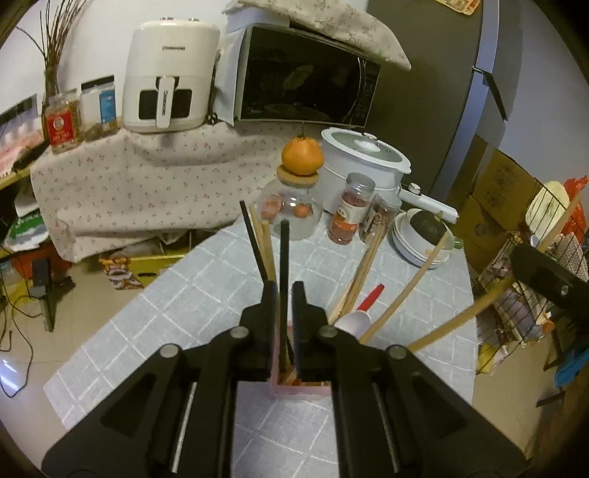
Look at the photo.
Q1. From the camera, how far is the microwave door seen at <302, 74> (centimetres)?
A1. 46.7 centimetres

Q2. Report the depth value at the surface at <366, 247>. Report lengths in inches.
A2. 19.3 inches

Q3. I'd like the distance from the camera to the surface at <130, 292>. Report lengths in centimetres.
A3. 54.8 centimetres

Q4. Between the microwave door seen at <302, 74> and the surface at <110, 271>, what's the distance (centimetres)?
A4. 72.7 centimetres

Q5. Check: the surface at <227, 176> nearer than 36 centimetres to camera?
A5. no

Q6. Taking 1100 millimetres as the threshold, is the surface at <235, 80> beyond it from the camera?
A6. no

